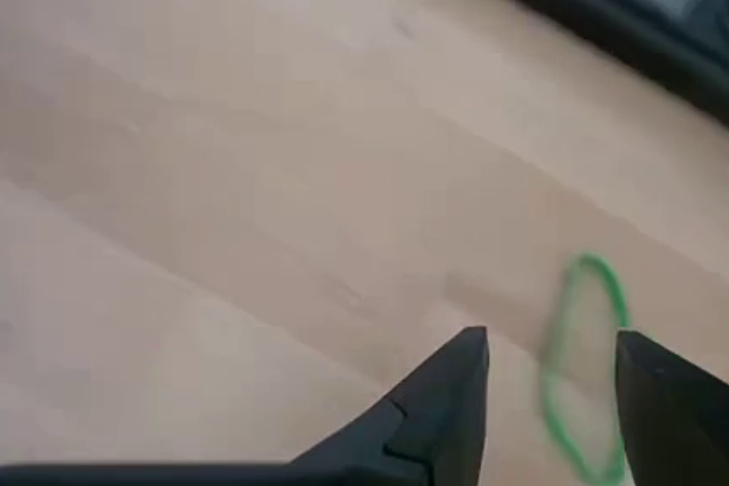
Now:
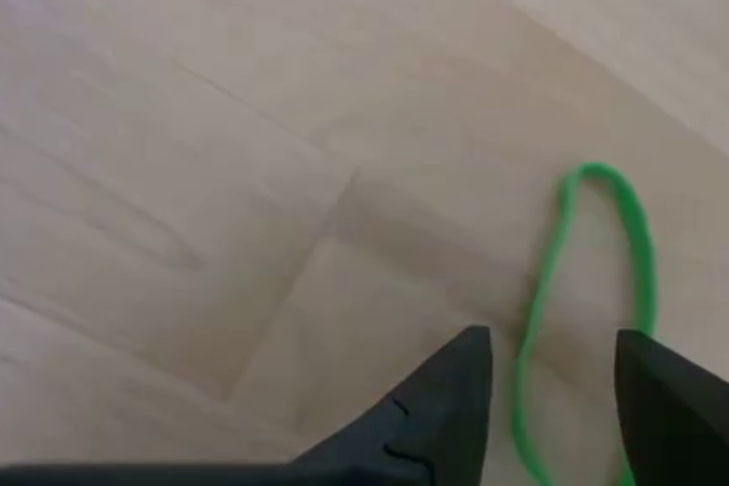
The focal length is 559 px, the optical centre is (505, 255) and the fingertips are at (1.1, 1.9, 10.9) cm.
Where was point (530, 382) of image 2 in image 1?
[558, 391]
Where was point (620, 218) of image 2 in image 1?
[605, 288]
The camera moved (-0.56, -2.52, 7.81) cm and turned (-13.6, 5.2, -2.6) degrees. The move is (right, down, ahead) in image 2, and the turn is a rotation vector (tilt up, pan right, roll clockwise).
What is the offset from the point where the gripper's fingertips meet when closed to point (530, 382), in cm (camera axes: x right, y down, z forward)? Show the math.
In image 1: (558, 391)
Lens distortion: small
Corrected for the turn = (558, 391) rotated by (13.6, -5.2, 2.6) degrees = (503, 256)
Shift in y = 256 - 382 = -126 px
Pixels from centre = 256 - 255 = 1 px
Depth = (focal length · move down - pixels from centre · move ahead) / shift = (559 · (-2.52) - 1 · 7.81) / (-126) = (-1408.68 - 7.81) / (-126) = -1416.49 / (-126) = 11.2 cm
Right of the camera = (x - centre x) · depth / focal length = (530 - 505) · 11.2 / 559 = 0.5 cm
Down from the camera = (y - centre y) · depth / focal length = (382 - 255) · 11.2 / 559 = 2.5 cm
From the fingertips = (right, down, depth) - fingertips = (0.5, 2.5, 11.2) - (1.1, 1.9, 10.9) = (-0.6, 0.6, 0.3) cm
Would the fingertips close on that exact spot? yes
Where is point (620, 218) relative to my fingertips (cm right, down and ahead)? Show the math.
In image 1: (605, 288)
Lens distortion: small
Corrected for the turn = (605, 288) rotated by (13.6, -5.2, 2.6) degrees = (556, 158)
Shift in x = 556 - 620 = -64 px
Pixels from centre = 556 - 505 = 51 px
Depth = (focal length · move right - pixels from centre · move ahead) / shift = (559 · (-0.56) - 51 · 7.81) / (-64) = (-313.04 - 398.31) / (-64) = -711.35 / (-64) = 11.1 cm
Right of the camera = (x - centre x) · depth / focal length = (620 - 505) · 11.1 / 559 = 2.3 cm
Down from the camera = (y - centre y) · depth / focal length = (218 - 255) · 11.1 / 559 = -0.7 cm
From the fingertips = (right, down, depth) - fingertips = (2.3, -0.7, 11.1) - (1.1, 1.9, 10.9) = (1.2, -2.6, 0.2) cm
Would the fingertips close on that exact spot? no
